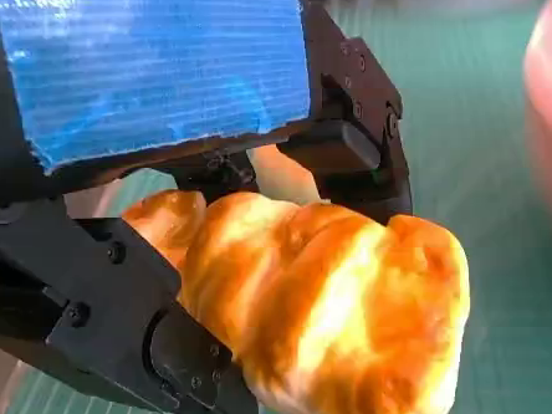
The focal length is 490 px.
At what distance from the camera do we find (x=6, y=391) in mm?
248

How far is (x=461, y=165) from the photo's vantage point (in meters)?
0.344

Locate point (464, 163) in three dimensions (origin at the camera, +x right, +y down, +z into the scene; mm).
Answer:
(137, -32, 345)

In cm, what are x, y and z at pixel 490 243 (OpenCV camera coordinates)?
(13.0, 2.2, 28.7)

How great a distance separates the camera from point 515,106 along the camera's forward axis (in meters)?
0.392

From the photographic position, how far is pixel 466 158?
0.350 metres

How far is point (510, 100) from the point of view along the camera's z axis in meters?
0.401

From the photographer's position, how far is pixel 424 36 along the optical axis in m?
0.502

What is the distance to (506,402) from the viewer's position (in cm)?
21.5

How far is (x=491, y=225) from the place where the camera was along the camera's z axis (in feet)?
0.975

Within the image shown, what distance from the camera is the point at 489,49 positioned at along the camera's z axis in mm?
468

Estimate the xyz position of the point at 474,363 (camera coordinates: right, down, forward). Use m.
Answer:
(0.097, 0.077, 0.231)
